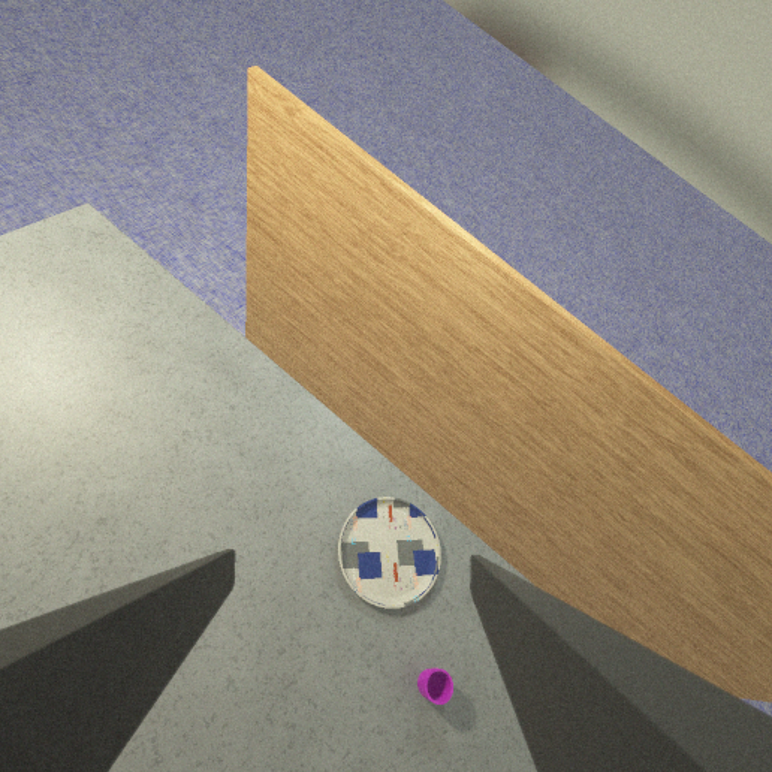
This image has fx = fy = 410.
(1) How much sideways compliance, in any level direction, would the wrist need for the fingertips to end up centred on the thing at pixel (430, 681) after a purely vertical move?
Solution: 18.9 centimetres
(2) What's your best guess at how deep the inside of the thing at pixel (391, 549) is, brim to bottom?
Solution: 0.7 centimetres
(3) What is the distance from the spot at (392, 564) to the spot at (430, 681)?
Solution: 13.0 centimetres
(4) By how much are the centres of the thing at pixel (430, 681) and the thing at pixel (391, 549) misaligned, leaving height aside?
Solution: 15.0 centimetres
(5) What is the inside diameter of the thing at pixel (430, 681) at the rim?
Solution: 2.8 centimetres
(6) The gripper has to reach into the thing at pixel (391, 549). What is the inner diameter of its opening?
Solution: 12.8 centimetres
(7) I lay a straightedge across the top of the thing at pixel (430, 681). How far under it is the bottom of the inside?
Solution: 2.1 centimetres
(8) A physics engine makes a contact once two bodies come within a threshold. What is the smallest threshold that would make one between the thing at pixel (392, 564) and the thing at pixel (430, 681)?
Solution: 6.8 centimetres
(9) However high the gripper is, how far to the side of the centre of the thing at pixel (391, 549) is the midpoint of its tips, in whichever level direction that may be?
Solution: 14.6 centimetres
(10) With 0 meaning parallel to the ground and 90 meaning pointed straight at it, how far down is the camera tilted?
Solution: 54 deg
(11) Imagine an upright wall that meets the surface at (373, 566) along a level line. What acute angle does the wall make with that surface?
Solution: 90 deg
